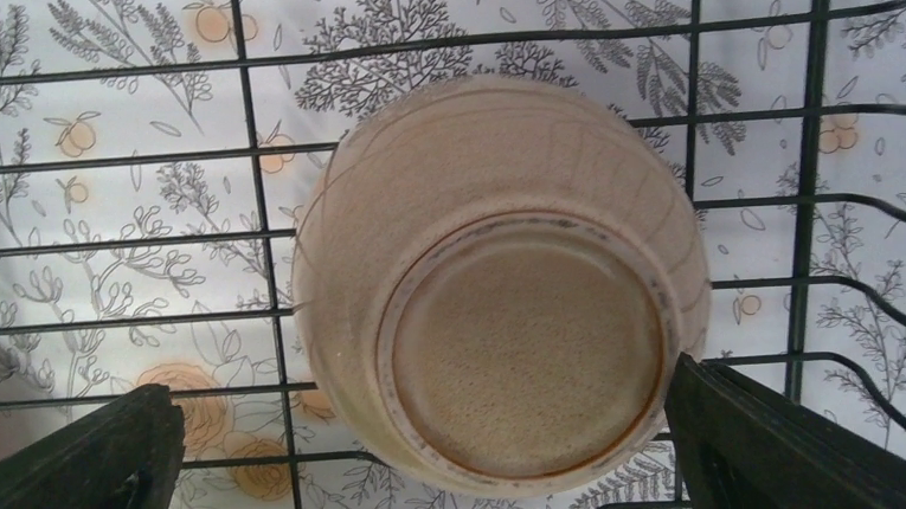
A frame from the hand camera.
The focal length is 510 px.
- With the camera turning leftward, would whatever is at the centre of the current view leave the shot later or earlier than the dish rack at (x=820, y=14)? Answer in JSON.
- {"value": "later"}
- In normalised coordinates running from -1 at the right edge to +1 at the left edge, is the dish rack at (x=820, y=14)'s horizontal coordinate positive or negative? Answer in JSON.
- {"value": "negative"}
